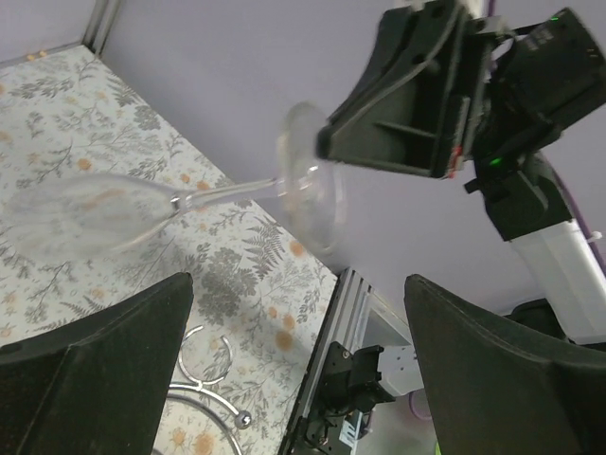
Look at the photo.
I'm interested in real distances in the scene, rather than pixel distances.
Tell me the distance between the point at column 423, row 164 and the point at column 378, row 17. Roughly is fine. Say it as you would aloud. forty-six centimetres
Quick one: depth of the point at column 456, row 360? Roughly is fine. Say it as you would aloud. ten centimetres
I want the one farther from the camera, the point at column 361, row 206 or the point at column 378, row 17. the point at column 361, row 206
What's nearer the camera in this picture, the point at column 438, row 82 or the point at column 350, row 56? the point at column 438, row 82
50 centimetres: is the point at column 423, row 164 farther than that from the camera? nope
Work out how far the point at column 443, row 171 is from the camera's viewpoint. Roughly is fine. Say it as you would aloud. twenty-two centimetres
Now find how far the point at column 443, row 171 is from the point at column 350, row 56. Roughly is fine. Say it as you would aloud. forty-eight centimetres
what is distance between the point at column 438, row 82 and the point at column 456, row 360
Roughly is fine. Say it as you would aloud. seventeen centimetres
